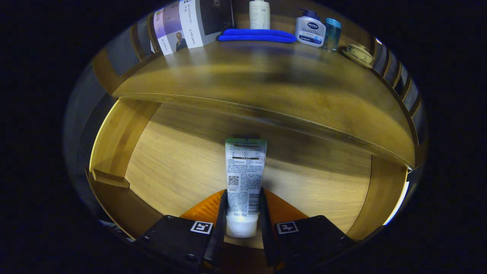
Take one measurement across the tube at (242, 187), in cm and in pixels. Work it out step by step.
Physical span ≈ 3.3 cm
Edges: (226, 187), (260, 188)
Apparent span = √((260 − 226)² + (188 − 187)²) = 34 px
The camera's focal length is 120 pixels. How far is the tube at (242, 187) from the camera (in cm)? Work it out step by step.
Distance from the camera = focal length × physical span / apparent span = 120 × 3.3 / 34 = 11.6 cm
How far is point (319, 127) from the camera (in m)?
0.064
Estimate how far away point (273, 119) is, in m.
0.070
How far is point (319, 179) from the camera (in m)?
0.150
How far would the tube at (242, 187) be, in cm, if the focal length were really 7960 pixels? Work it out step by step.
Distance from the camera = focal length × physical span / apparent span = 7960 × 3.3 / 34 = 772.6 cm
